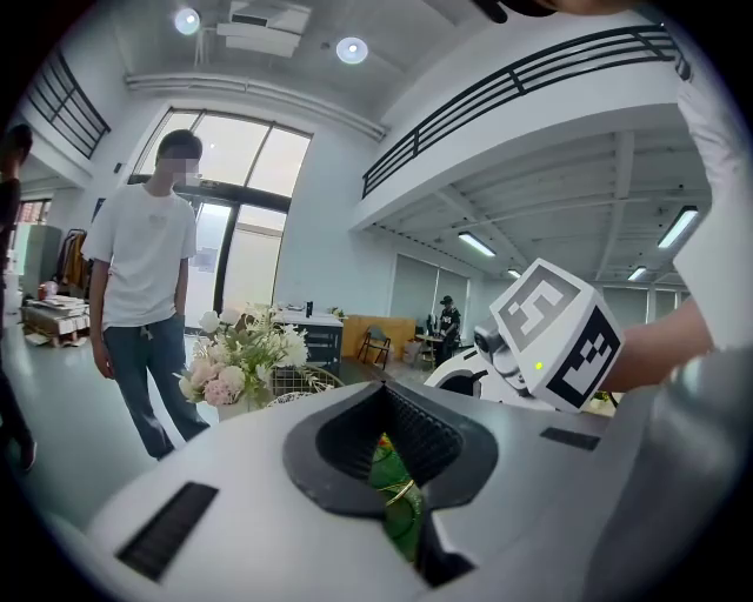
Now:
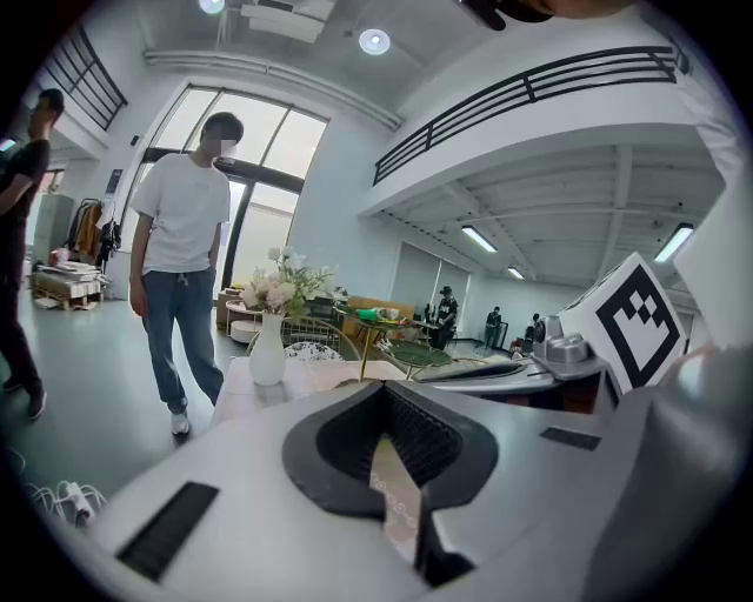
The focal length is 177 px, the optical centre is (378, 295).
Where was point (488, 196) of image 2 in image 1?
[483, 199]
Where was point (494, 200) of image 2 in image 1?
[490, 202]
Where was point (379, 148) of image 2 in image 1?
[365, 160]
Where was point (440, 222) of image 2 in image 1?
[435, 231]
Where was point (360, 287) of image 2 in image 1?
[357, 305]
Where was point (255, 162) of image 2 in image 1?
[240, 184]
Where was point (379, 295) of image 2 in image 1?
[377, 312]
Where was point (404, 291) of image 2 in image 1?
[403, 304]
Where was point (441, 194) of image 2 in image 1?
[434, 201]
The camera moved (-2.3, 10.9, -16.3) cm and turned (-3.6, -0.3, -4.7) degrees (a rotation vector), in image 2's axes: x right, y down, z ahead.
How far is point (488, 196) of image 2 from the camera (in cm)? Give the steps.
Match in image 1: (483, 199)
Lens distortion: too large to triangulate
Depth by eye ≈ 214.2 cm
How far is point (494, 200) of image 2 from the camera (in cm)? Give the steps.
Match in image 1: (490, 202)
Lens distortion: too large to triangulate
Depth by eye ≈ 217.0 cm
